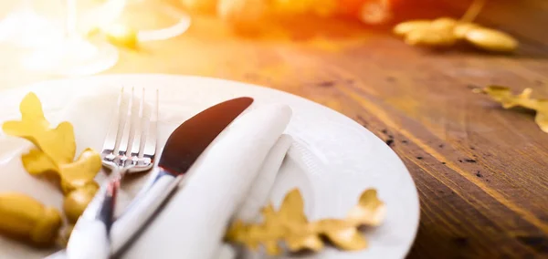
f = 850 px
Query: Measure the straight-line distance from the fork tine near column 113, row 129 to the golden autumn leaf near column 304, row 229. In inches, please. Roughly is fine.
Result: Roughly 5 in
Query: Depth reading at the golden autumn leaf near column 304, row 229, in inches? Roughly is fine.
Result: Roughly 14 in
